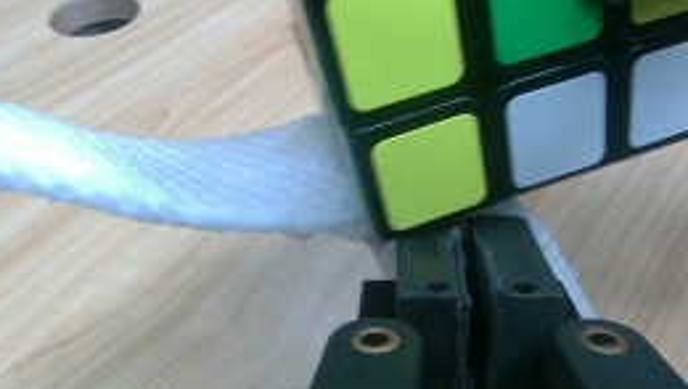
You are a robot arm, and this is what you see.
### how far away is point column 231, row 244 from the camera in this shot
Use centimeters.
22.7 cm.

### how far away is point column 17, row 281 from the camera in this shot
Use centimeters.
22.1 cm.

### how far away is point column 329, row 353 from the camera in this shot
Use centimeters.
6.8 cm.

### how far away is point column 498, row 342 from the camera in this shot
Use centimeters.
7.5 cm.

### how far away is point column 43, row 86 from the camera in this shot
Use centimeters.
30.7 cm.

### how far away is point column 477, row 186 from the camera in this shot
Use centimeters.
8.5 cm.

